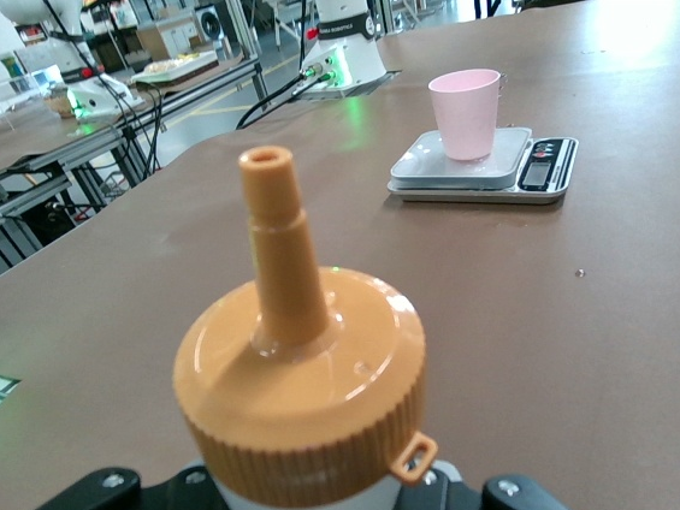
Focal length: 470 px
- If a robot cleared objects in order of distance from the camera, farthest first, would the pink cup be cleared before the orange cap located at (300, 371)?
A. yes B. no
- A
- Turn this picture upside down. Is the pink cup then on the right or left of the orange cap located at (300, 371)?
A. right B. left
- B
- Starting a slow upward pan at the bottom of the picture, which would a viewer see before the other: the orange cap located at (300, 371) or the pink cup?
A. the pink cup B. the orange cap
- B
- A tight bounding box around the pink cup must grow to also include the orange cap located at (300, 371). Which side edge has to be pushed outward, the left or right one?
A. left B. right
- A
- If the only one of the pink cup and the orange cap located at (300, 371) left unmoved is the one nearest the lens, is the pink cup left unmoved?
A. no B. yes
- A
